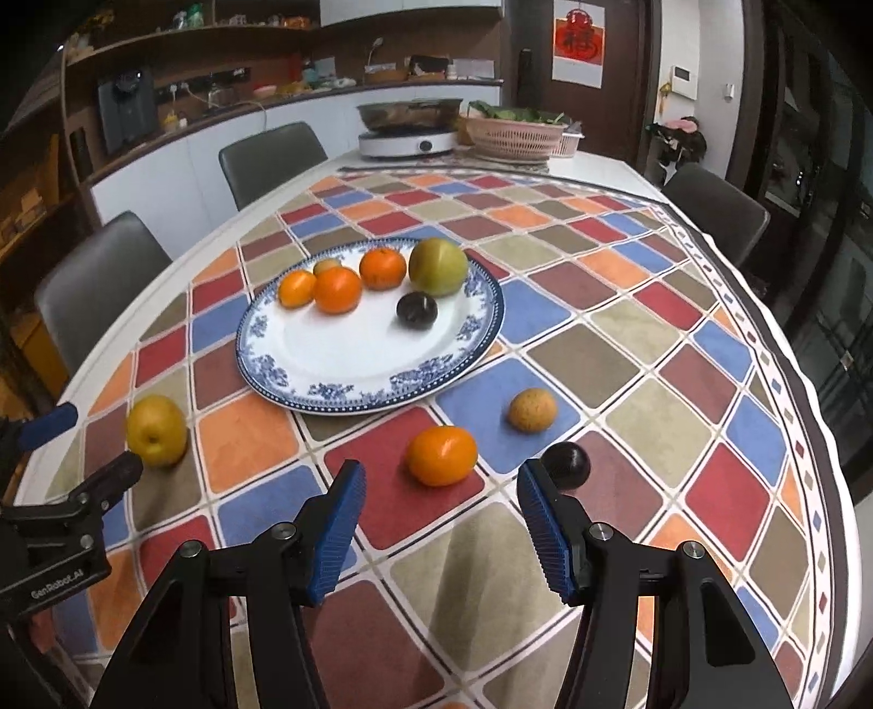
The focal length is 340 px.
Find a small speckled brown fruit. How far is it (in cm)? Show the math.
Position in the image: (532, 412)
Edges: (508, 410), (557, 410)
Apparent span = 557 − 508 = 49 px
True span ≈ 2.8 cm
Distance from the camera = focal length × true span ÷ apparent span = 340 × 2.8 ÷ 49 = 19.4 cm
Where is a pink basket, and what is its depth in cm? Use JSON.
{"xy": [498, 139], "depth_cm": 56.8}
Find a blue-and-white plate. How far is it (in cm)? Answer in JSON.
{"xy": [310, 360], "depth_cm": 22.8}
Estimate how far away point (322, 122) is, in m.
1.283
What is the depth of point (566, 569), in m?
0.063
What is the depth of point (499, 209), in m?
0.421
